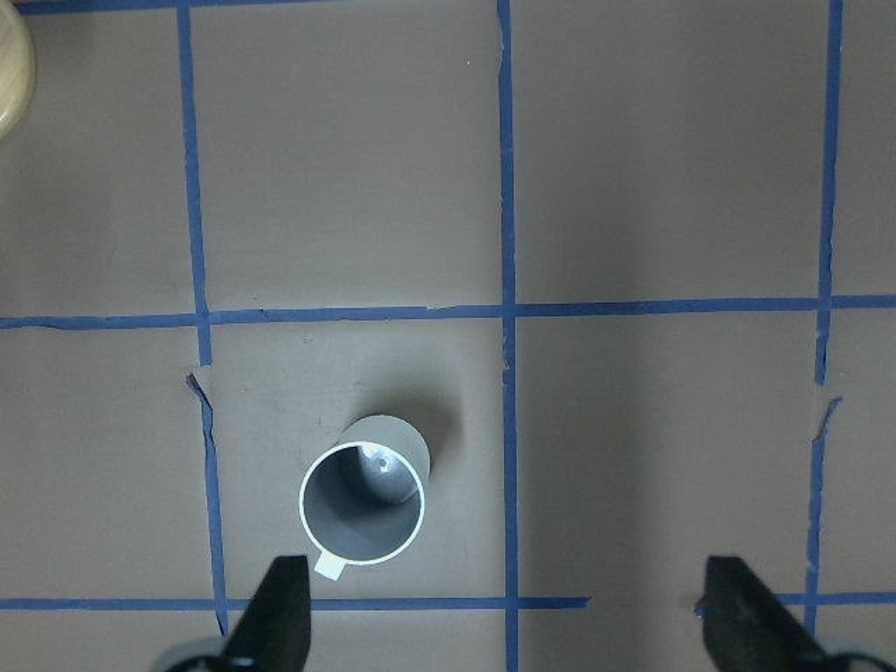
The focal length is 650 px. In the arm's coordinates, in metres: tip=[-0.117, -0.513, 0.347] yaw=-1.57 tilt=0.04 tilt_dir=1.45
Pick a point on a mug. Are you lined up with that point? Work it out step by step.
Mug: pixel (364, 499)
Spot straight below the gripper: (484, 366)
Error right in the image: about -0.096 m
Error up in the image: about -0.105 m
Image right, in the arm's axes = (cos(yaw), sin(yaw)) = (cos(-1.57), sin(-1.57)) = (0.001, -1.000)
Image up, in the arm's axes = (-sin(yaw), cos(yaw)) = (1.000, 0.001)
Move = error right * image right + error up * image up = -0.096 * (0.001, -1.000) + (-0.105) * (1.000, 0.001) = (-0.105, 0.096) m
New position = tip + move = (-0.117, -0.513) + (-0.105, 0.096) = (-0.222, -0.417) m
Length of the move = sqrt((-0.105)^2 + 0.096^2) = 0.142 m
Lined up (within 0.02 m)? 0.142 >= 0.02, so no
